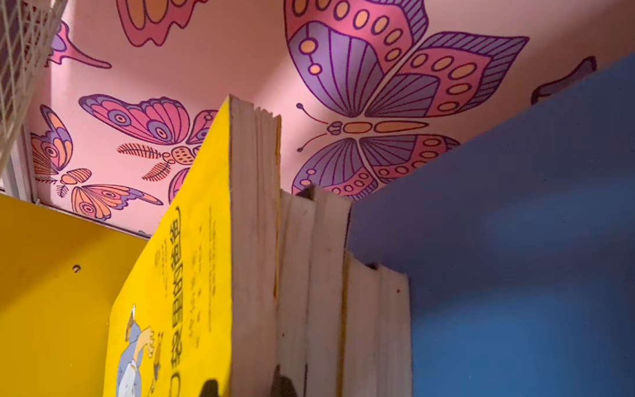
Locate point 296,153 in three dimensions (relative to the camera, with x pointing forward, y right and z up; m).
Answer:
(0.414, -0.025, 0.045)

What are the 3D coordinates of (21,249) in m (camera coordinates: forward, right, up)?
(0.259, -0.219, -0.036)

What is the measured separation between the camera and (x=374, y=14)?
0.892 ft

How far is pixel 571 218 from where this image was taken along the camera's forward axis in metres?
0.13

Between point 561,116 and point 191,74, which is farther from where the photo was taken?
point 191,74

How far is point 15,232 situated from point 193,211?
0.20m

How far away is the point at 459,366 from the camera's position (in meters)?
0.14

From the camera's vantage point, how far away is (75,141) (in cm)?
43.6

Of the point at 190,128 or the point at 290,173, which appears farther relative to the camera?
the point at 290,173

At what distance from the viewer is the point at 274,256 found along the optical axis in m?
0.12

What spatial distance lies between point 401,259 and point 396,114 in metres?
0.20

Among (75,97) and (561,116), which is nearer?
(561,116)

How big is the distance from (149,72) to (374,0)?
0.20m

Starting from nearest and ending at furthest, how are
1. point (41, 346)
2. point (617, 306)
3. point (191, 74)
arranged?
point (617, 306)
point (41, 346)
point (191, 74)

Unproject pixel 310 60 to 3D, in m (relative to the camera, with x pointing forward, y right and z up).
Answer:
(0.307, -0.008, 0.102)

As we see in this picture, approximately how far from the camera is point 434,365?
15.0 centimetres

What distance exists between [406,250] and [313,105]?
0.666 feet

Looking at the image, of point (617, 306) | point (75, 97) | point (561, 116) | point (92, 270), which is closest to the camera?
point (617, 306)

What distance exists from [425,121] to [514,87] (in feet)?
0.22

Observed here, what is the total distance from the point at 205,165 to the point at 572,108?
0.13m

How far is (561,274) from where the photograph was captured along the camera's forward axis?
0.12m

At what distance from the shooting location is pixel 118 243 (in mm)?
300

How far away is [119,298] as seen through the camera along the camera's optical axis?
0.893ft
